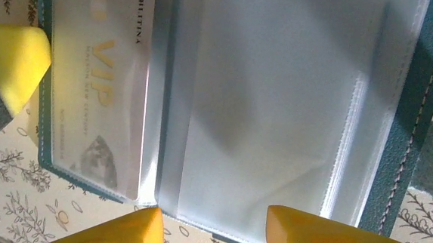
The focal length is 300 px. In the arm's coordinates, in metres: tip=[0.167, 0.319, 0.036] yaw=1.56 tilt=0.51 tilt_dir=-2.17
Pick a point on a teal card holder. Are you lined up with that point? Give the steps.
Teal card holder: pixel (419, 117)
Where the gripper would land: (232, 201)
Gap right in the picture ≈ 0.055 m
Gap up in the picture ≈ 0.035 m
Picture right, in the arm's axes = (cos(yaw), sin(yaw)) = (cos(1.56), sin(1.56)) = (0.011, 1.000)
Picture up, in the arm's axes = (-sin(yaw), cos(yaw)) = (-1.000, 0.011)
Move = gap right × picture right + gap up × picture up = 0.055 × (0.011, 1.000) + 0.035 × (-1.000, 0.011) = (-0.034, 0.055) m
New position = tip + move = (0.167, 0.319) + (-0.034, 0.055) = (0.133, 0.374) m
Length of the move = √((-0.034)² + 0.055²) = 0.065 m
Lined up (within 0.02 m)? 0.065 ≥ 0.02, so no
